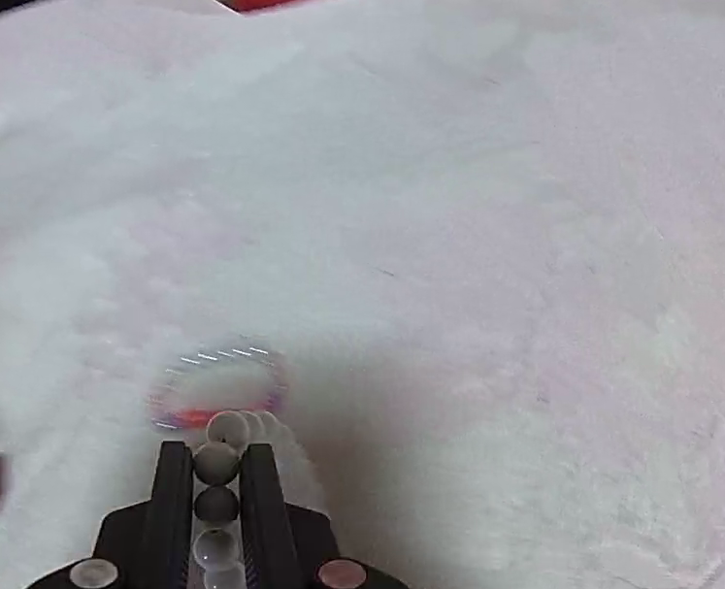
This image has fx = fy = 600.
ok so the surface at (657, 295) and the surface at (381, 526), which one is further away from the camera in this shot
surface at (657, 295)

Depth of the surface at (78, 107) from the viewer, in centimeters? Number only.
50.7

Which is nearest the camera out of the surface at (425, 266) and the surface at (525, 429)?
surface at (525, 429)

For this image, is the camera closer to the surface at (345, 92) or not, when compared with the surface at (239, 22)? (Y/N)
Y

The surface at (657, 295) is how far from the surface at (78, 107), in centimeters? Number only.
51.3

